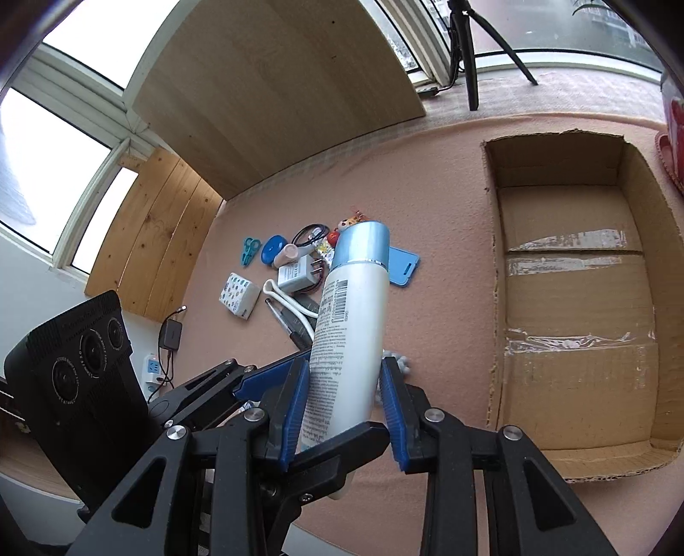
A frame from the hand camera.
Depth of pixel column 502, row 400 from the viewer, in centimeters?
16.7 centimeters

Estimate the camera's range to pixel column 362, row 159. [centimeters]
36.9 centimeters

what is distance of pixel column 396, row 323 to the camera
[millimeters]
250 millimeters

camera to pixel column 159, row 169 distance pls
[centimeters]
54.2 centimeters

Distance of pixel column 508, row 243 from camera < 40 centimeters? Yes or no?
yes

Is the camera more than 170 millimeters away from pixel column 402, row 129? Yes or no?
yes

